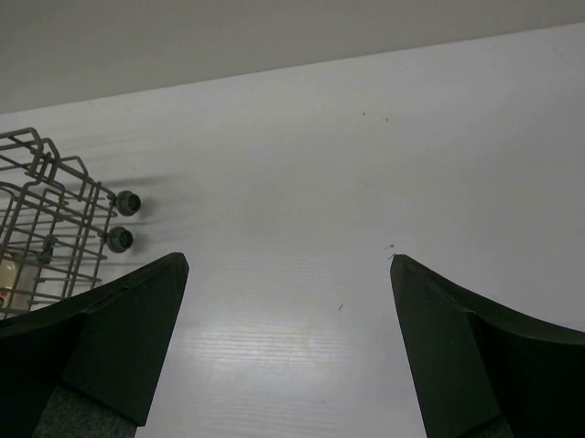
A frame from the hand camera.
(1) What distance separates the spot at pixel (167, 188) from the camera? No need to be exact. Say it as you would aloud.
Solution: five hundred twenty-two millimetres
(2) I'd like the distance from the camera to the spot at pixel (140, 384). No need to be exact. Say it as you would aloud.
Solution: one hundred eleven millimetres
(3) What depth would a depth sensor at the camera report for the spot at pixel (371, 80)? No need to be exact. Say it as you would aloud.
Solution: four hundred ninety millimetres
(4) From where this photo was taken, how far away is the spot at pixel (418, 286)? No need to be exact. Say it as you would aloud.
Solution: one hundred fifteen millimetres
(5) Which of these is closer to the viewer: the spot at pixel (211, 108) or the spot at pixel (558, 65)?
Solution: the spot at pixel (558, 65)
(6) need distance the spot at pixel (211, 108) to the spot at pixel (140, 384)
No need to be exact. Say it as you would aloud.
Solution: five hundred three millimetres
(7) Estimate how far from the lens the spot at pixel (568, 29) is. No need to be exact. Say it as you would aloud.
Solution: four hundred thirty-four millimetres
